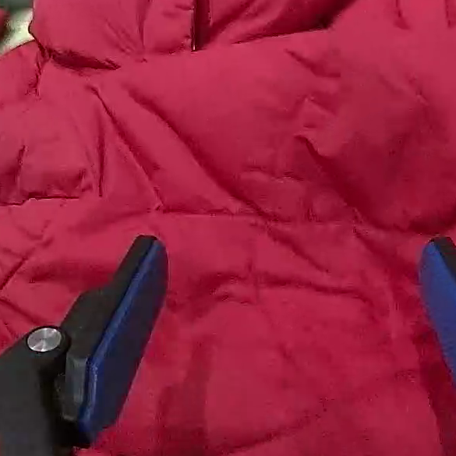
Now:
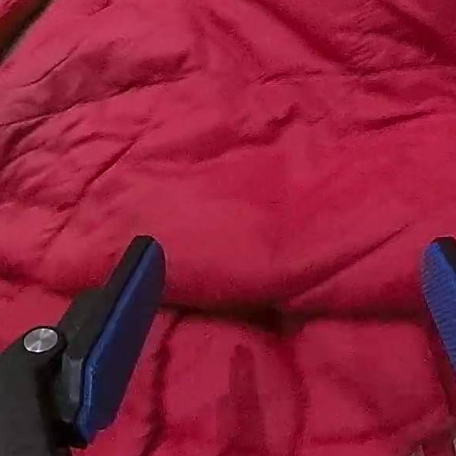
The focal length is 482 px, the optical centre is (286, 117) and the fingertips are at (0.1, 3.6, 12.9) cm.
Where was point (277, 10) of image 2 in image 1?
[188, 136]
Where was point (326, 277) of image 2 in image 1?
[224, 448]
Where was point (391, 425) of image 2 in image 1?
out of view
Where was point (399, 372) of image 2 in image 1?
out of view
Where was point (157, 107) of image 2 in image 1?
[50, 225]
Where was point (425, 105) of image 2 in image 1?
[337, 267]
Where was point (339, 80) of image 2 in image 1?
[244, 224]
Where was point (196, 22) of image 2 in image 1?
[102, 136]
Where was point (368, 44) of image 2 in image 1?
[280, 188]
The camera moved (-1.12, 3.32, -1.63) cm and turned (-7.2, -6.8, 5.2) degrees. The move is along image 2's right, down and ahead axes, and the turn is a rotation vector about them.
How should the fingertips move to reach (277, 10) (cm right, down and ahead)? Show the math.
Same point in image 1: (188, 136)
Lens distortion: small
Without the rotation = (188, 136) rotated by (7.2, 6.8, -5.2) degrees = (246, 82)
Disparity in y = 82 - 10 = 72 px
Pixels from centre = 82 - 117 = -35 px
Depth = (focal length · move down - pixels from centre · move ahead) / disparity = (482 · 3.32 - (-35) · (-1.63)) / 72 = (1600.24 - 57.05) / 72 = 1543.19 / 72 = 21.4 cm
Right of the camera = (x - centre x) · depth / focal length = (277 - 286) · 21.4 / 482 = -0.4 cm
Down from the camera = (y - centre y) · depth / focal length = (10 - 117) · 21.4 / 482 = -4.8 cm
Offset = (right, down, depth) - fingertips = (-0.4, -4.8, 21.4) - (0.1, 3.6, 12.9) = (-0.5, -8.4, 8.5) cm
Would the fingertips close on that exact spot? no
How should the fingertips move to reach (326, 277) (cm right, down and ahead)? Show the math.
Same point in image 1: (224, 448)
Lens distortion: too large to triangulate
Depth by eye ≈ 14.7 cm
Right of the camera ≈ 1.3 cm
Down from the camera ≈ 5.1 cm
Offset = (right, down, depth) - fingertips = (1.3, 5.1, 14.7) - (0.1, 3.6, 12.9) = (1.2, 1.5, 1.8) cm
Would the fingertips close on that exact spot? no
